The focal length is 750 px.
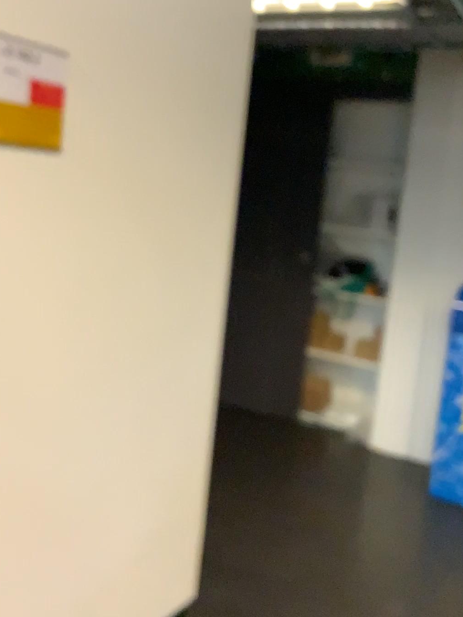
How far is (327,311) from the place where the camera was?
4.80m

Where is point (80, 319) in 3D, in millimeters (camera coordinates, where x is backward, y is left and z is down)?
(-1855, 371, 25)

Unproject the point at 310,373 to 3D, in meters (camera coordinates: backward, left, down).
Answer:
(-4.85, -0.51, 0.42)

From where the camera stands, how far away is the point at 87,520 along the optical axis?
2022 mm

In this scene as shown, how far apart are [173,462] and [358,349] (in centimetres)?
263

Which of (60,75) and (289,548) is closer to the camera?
(60,75)

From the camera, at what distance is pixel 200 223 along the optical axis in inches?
88.7

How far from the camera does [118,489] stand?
6.98 feet

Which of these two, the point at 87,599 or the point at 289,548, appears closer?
the point at 87,599

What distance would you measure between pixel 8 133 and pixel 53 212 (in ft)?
0.73

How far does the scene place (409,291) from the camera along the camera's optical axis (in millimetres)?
4260

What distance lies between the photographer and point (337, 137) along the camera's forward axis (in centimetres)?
471

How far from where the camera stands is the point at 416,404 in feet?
14.0

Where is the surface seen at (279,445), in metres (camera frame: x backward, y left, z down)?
(-4.36, -0.28, 0.79)

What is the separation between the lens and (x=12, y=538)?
1775mm

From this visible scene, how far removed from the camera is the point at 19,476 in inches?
69.1

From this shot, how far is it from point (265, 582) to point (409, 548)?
74cm

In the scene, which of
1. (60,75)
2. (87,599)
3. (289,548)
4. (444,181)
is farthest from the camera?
(444,181)

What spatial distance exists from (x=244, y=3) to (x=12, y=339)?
1.28 metres

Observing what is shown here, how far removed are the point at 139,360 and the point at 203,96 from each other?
0.78 metres

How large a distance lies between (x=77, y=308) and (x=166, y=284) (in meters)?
0.38

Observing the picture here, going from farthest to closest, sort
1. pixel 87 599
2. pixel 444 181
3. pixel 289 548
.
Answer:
pixel 444 181, pixel 289 548, pixel 87 599
